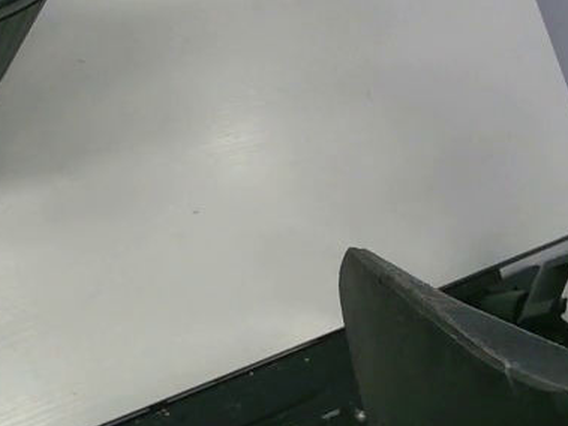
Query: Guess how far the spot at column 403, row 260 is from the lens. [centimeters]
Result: 69.8cm.
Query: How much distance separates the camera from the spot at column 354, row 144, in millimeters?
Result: 689mm.
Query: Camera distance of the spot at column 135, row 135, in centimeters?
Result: 57.3cm.
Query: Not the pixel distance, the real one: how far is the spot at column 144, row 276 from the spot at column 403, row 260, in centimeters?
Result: 27.8cm.
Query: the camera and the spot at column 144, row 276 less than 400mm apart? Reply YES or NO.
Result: NO.
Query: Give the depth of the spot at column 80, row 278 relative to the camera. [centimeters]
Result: 53.2cm.
